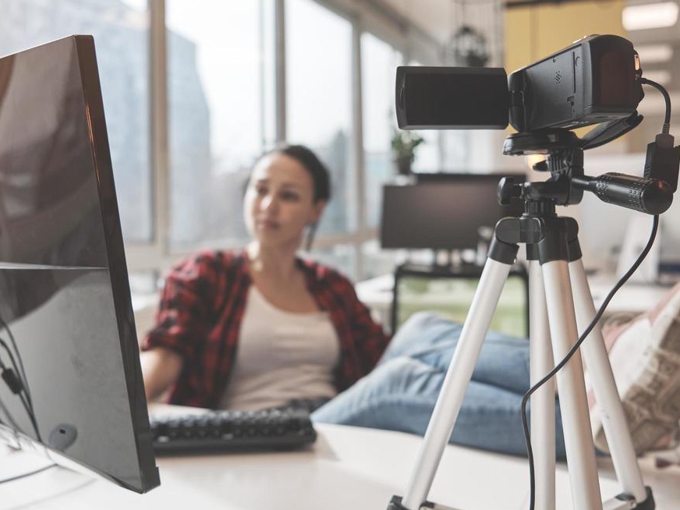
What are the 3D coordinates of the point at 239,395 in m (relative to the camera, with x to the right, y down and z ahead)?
(-0.25, 0.34, 1.74)

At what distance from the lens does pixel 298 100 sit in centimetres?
494

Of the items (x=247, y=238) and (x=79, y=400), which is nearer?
(x=79, y=400)

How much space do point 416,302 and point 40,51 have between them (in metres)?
2.34

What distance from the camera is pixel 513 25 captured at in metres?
4.18

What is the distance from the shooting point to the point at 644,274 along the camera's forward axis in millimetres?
3161

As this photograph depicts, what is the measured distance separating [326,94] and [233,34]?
145cm

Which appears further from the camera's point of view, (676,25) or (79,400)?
(676,25)

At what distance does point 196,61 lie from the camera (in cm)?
377

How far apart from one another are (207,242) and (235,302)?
7.05ft

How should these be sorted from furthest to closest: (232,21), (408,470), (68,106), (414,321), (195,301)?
(232,21) > (195,301) > (414,321) > (408,470) > (68,106)

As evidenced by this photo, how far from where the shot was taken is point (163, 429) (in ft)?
3.61

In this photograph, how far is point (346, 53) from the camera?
5.83m

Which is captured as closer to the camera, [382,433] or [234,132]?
[382,433]

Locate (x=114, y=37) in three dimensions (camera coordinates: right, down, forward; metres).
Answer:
(-1.02, -0.99, 3.18)

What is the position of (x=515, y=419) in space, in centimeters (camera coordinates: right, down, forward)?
(25, 24, 106)

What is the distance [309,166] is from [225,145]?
226 cm

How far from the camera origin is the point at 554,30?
406cm

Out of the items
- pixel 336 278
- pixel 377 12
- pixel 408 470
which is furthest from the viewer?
pixel 377 12

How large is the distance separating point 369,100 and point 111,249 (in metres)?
5.87

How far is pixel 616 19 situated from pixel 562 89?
387 centimetres

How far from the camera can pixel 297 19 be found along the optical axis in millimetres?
4957

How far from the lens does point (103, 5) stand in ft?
10.2
